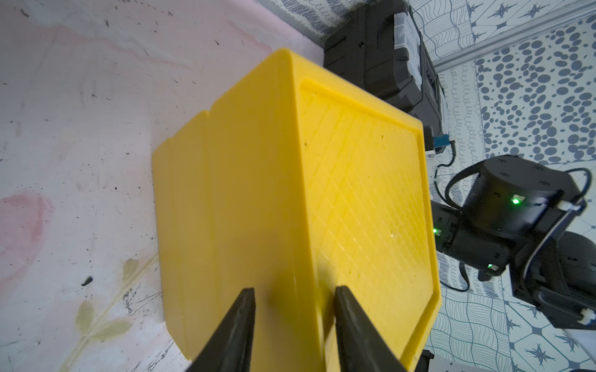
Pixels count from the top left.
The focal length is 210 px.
- further back: the point at (257, 160) or the point at (91, 121): The point at (91, 121).
- depth reading for the point at (131, 122): 22.1 cm.
- closest to lens, the point at (235, 307) or the point at (143, 237): The point at (235, 307).
- range to the point at (286, 190): 8.0 cm.
- the point at (237, 266) camera distance: 10.6 cm.
